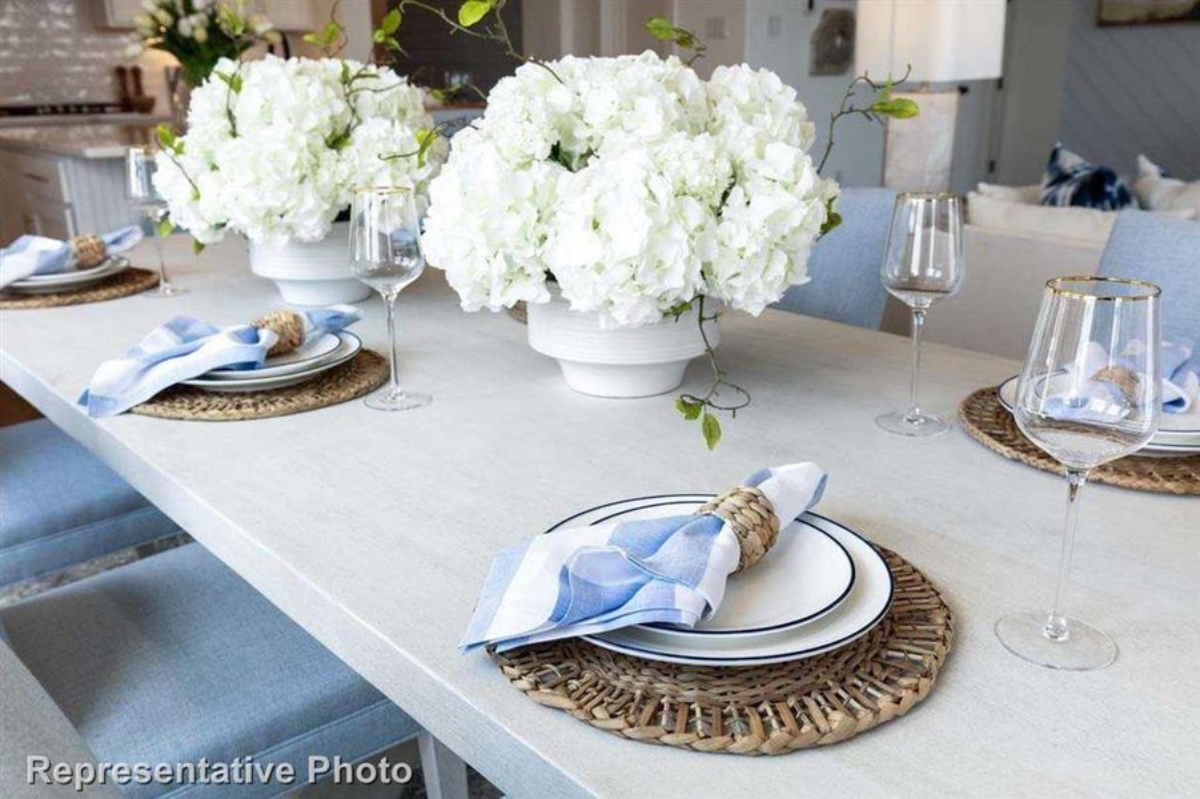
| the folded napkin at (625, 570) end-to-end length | 0.30 m |
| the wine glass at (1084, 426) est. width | 0.10 m |
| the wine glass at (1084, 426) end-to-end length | 0.29 m |
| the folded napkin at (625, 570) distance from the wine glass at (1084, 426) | 0.36 m |
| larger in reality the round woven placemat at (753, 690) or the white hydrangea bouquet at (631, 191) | The white hydrangea bouquet |
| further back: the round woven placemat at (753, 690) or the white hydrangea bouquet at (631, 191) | The white hydrangea bouquet |
